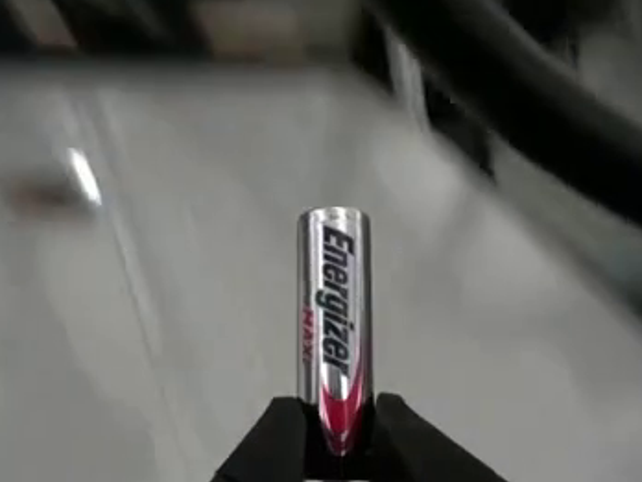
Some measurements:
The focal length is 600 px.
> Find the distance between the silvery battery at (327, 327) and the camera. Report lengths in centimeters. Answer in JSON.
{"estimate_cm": 11.2}
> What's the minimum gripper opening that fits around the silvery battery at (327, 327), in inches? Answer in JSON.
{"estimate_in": 0.5}
